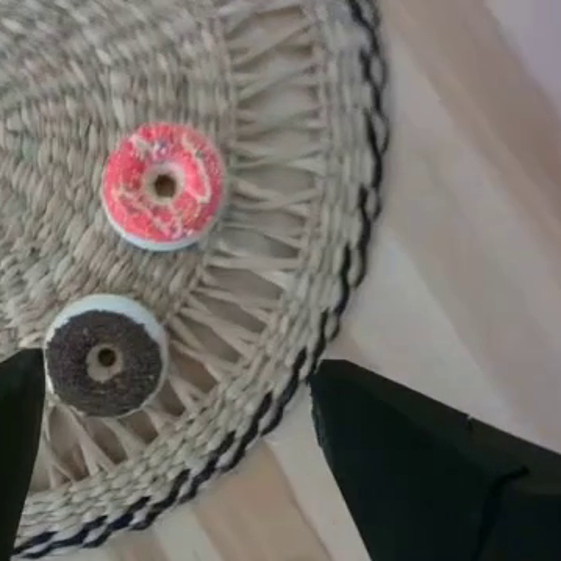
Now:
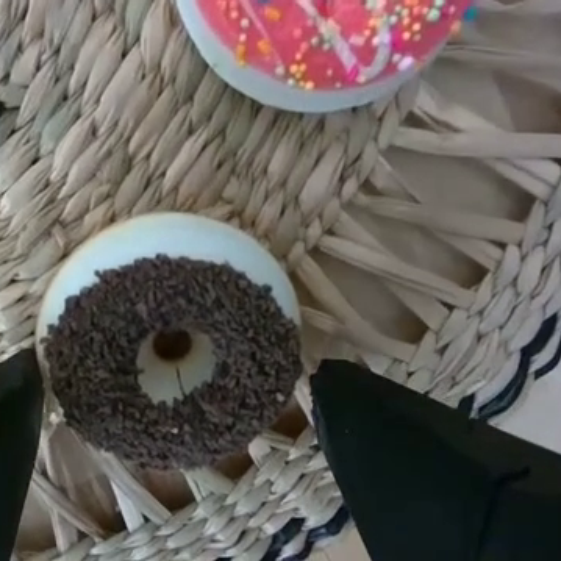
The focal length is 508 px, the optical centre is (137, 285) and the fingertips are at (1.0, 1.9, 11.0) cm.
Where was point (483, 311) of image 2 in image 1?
[265, 346]
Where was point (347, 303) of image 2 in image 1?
[197, 340]
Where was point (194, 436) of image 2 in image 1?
[111, 395]
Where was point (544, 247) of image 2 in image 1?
[288, 313]
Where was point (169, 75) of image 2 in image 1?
[105, 237]
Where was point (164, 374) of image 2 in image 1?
[103, 371]
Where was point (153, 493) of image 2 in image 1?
[104, 452]
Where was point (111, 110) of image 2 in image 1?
[80, 251]
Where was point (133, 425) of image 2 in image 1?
[83, 389]
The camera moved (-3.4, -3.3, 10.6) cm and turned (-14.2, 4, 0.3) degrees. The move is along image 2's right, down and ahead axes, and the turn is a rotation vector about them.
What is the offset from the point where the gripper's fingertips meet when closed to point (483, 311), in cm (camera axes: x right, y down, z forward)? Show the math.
Same point in image 1: (265, 346)
Lens distortion: small
Corrected for the turn = (265, 346) rotated by (14.2, -4, -0.3) degrees = (228, 219)
Disparity in x = 228 − 483 = -255 px
Pixels from centre = 228 − 137 = 91 px
Depth = (focal length × move right − pixels from centre × move ahead) ÷ disparity = (508 × (-3.4) − 91 × 10.6) ÷ (-255) = (-1727.2 − 964.6) ÷ (-255) = -2691.8 ÷ (-255) = 10.6 cm
Right of the camera = (x − centre x) × depth ÷ focal length = (483 − 137) × 10.6 ÷ 508 = 7.2 cm
Down from the camera = (y − centre y) × depth ÷ focal length = (311 − 285) × 10.6 ÷ 508 = 0.5 cm
From the fingertips = (right, down, depth) − fingertips = (7.2, 0.5, 10.6) − (1.0, 1.9, 11.0) = (6.2, -1.4, -0.4) cm
If I closed now, would that point be between the fingertips? no
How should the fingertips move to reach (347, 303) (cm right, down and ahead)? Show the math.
Same point in image 1: (197, 340)
Lens distortion: small
Corrected for the turn = (197, 340) rotated by (14.2, -4, -0.3) degrees = (161, 213)
Disparity in x = 161 − 347 = -186 px
Pixels from centre = 161 − 137 = 24 px
Depth = (focal length × move right − pixels from centre × move ahead) ÷ disparity = (508 × (-3.4) − 24 × 10.6) ÷ (-186) = (-1727.2 − 254.4) ÷ (-186) = -1981.6 ÷ (-186) = 10.7 cm
Right of the camera = (x − centre x) × depth ÷ focal length = (347 − 137) × 10.7 ÷ 508 = 4.4 cm
Down from the camera = (y − centre y) × depth ÷ focal length = (303 − 285) × 10.7 ÷ 508 = 0.4 cm
From the fingertips = (right, down, depth) − fingertips = (4.4, 0.4, 10.7) − (1.0, 1.9, 11.0) = (3.4, -1.5, -0.3) cm
If I closed now, would that point be between the fingertips? maybe
